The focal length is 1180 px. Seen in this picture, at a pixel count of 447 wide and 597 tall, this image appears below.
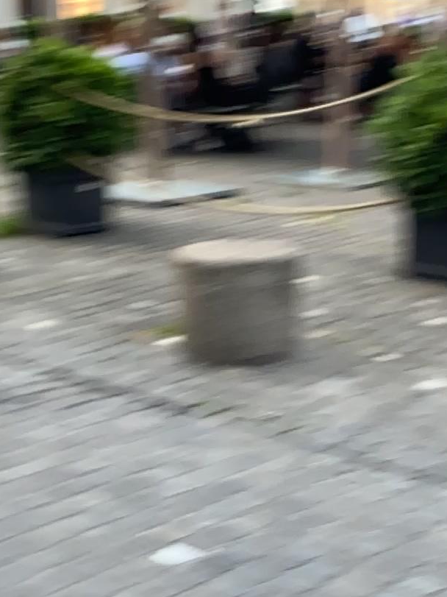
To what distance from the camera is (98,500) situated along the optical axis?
327cm

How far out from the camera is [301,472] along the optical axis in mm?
3526

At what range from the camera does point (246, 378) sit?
4.40m

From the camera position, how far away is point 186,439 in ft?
12.5

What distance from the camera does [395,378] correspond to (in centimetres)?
428

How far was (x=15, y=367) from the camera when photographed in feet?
15.1
